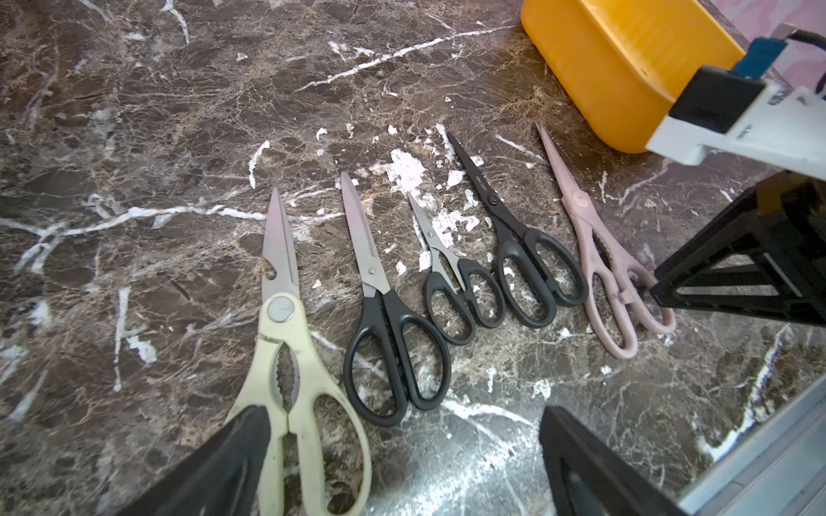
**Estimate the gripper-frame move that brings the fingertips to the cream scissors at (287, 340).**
6.9 centimetres to the left; 3.0 centimetres down; 6.8 centimetres forward

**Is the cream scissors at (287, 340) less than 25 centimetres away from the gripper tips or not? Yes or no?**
yes

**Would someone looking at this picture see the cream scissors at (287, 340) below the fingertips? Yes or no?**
no

